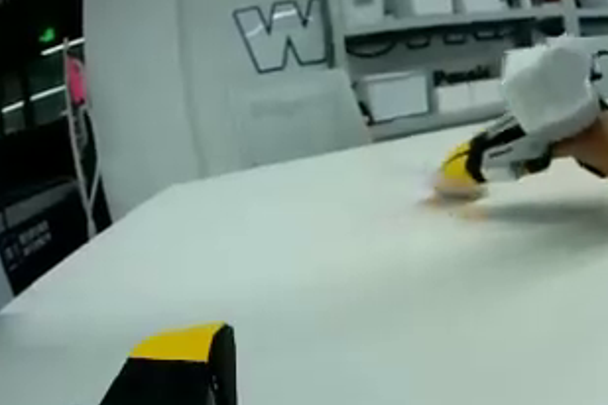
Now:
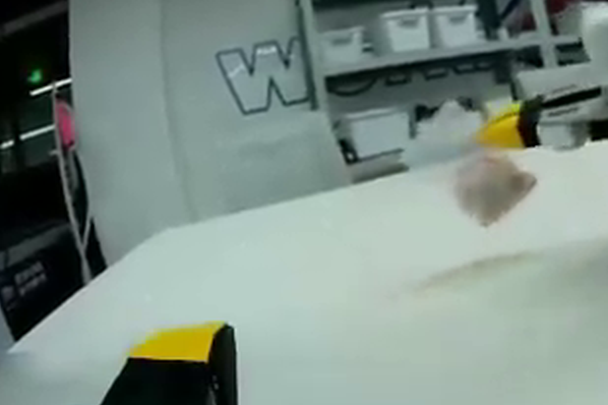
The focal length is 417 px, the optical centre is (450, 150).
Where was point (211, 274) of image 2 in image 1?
[223, 231]
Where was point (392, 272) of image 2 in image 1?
[427, 233]
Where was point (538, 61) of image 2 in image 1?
[560, 32]
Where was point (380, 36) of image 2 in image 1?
out of view
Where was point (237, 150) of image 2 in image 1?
[252, 106]
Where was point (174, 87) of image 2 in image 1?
[188, 44]
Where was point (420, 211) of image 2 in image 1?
hidden
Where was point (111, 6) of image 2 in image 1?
out of view
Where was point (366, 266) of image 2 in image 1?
[397, 226]
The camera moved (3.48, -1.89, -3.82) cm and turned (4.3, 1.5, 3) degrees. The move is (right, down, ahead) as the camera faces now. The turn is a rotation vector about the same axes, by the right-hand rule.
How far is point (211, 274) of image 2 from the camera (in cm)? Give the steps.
In image 1: (223, 231)
Lens distortion: too large to triangulate
Estimated depth ~ 52.1 cm
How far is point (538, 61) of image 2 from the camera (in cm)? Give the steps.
In image 1: (560, 32)
Lens distortion: too large to triangulate
Estimated depth ~ 333.8 cm
